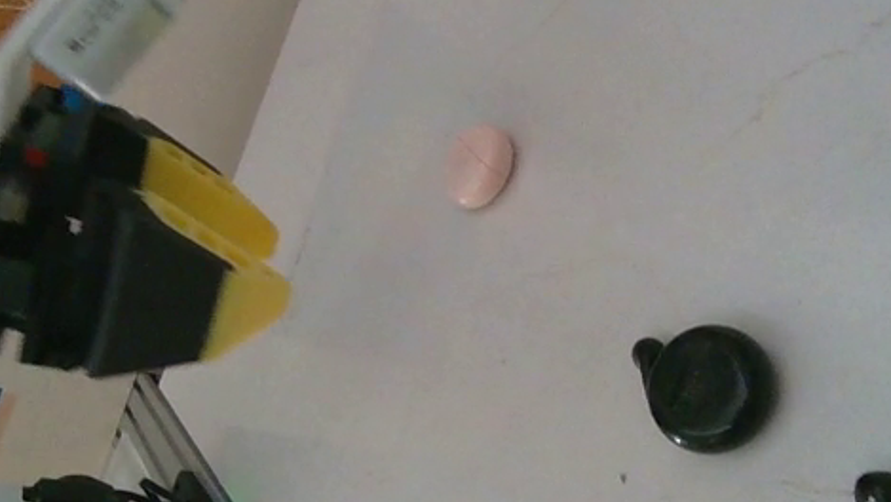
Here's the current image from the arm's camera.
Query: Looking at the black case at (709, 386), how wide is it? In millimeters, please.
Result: around 47 millimeters
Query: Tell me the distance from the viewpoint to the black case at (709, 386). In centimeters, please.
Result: around 27.5 centimeters
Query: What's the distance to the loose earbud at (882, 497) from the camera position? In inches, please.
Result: around 9.1 inches
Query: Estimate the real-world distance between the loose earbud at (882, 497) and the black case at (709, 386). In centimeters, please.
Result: around 6.6 centimeters
